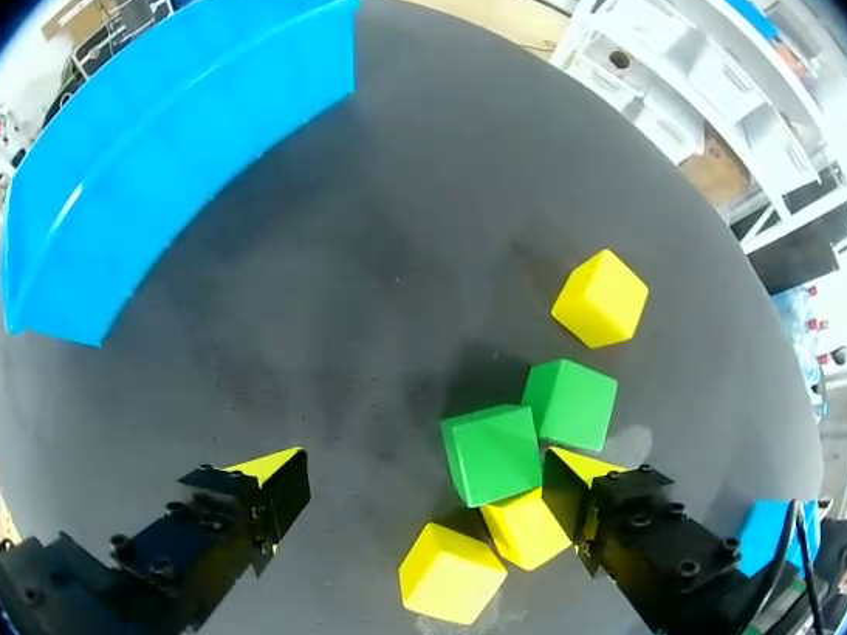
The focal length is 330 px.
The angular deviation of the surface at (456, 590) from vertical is 89 deg.
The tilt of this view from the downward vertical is 15 deg.
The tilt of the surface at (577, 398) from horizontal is 1 deg.
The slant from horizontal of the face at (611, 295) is 5 deg.
